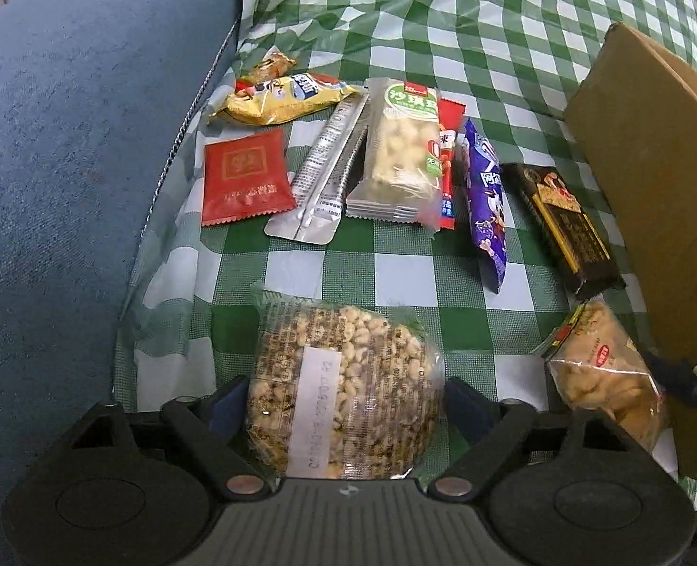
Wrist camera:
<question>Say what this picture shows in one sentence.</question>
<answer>A black gripper is positioned around a clear-wrapped puffed-grain cake on a green and white checked cloth, with other packaged snacks lying nearby.</answer>
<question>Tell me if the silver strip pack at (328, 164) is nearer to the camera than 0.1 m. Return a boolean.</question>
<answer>false</answer>
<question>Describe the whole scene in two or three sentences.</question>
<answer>Several wrapped snacks in red, silver, purple, black and clear packaging are spread over a green and white checked cloth. A black two-fingered gripper reaches in from the bottom, with a round puffed-grain cake between its fingers. A blue surface runs along the left side, and part of a brown cardboard box stands on the right.</answer>
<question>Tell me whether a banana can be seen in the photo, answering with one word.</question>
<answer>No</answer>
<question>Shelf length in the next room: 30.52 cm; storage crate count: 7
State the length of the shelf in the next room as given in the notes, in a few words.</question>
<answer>30.52 cm</answer>
